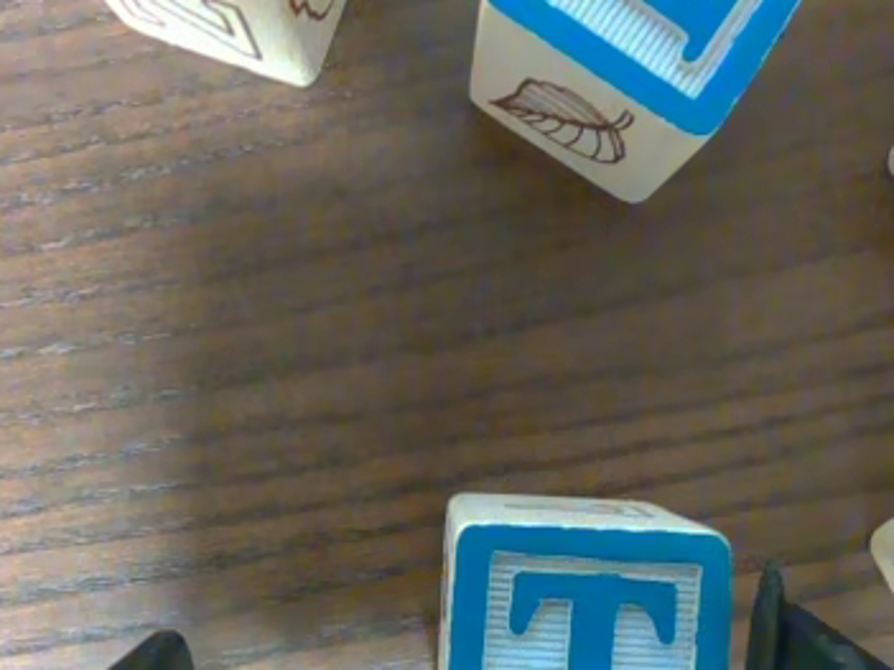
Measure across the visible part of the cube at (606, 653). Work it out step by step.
Actual size ≈ 3.0 cm
Opposite edges: (440, 646), (725, 659)
Apparent size = √((725 − 440)² + (659 − 646)²) = 285 px
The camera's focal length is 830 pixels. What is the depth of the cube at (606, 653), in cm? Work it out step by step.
Distance = focal length × actual size / apparent size = 830 × 3.0 / 285 = 8.7 cm
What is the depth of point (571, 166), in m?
0.117
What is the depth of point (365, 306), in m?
0.118
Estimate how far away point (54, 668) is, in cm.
11.5
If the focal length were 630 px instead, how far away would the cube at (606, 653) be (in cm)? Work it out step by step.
Distance = focal length × actual size / apparent size = 630 × 3.0 / 285 = 6.6 cm
